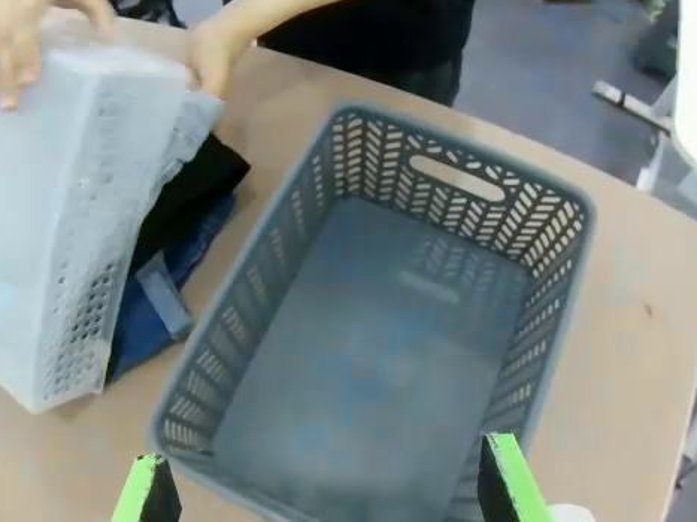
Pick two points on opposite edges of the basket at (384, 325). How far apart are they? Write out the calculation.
Physical span ≈ 21.9 cm
Opposite edges: (229, 275), (540, 401)
Span in pixels = √((540 - 229)² + (401 - 275)²) = 336 px
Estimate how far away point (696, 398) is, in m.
1.391
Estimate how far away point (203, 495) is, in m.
0.420
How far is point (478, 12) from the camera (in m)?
1.876
